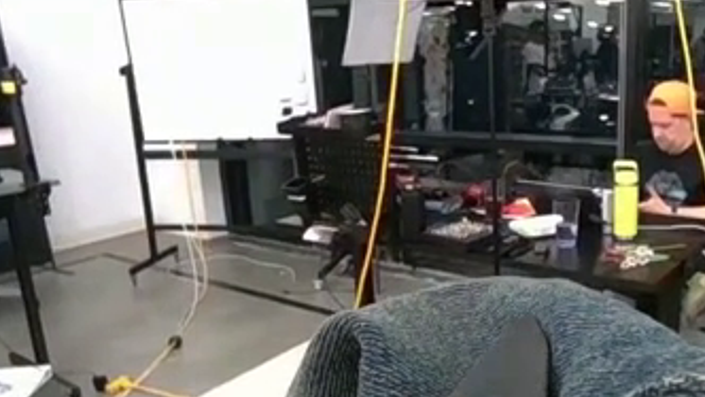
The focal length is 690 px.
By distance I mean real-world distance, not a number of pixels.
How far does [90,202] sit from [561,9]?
3498 millimetres

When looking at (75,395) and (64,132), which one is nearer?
(75,395)

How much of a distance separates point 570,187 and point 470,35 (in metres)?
1.70

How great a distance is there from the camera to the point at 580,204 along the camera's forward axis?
2.32 m

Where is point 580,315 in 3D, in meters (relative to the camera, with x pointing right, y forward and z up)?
(0.034, 0.097, -0.017)

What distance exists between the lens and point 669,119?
2712mm

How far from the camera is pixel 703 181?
2673mm

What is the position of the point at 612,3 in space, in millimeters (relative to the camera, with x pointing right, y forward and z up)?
(1318, 3360, 995)

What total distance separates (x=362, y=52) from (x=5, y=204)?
5.893 ft

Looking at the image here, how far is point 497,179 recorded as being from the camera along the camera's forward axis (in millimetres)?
2468

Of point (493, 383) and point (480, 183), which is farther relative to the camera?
point (480, 183)

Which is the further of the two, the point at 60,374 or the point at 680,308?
the point at 60,374

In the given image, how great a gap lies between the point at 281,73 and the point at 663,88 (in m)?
2.24

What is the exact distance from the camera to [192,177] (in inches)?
199.83

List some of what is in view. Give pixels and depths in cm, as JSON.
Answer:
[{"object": "person", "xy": [680, 162], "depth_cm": 277.7}, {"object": "trousers", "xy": [638, 376], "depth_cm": 7.5}]

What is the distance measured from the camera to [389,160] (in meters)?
2.47

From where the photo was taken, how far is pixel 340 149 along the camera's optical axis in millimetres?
2530

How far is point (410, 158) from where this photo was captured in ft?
8.11
